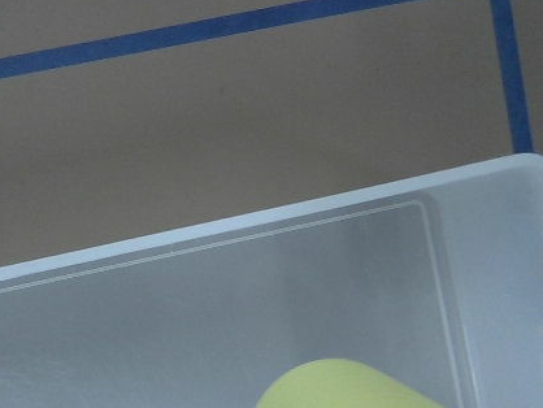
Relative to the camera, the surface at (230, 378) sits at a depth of 30.3cm.
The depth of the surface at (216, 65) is 30.0cm.
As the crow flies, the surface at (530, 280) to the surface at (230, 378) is 15.8cm.
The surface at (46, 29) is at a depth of 29.3cm.
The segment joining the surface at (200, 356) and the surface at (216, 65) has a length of 14.6cm.
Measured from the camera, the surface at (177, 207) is 30.0cm away.
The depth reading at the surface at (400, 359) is 31.0cm.
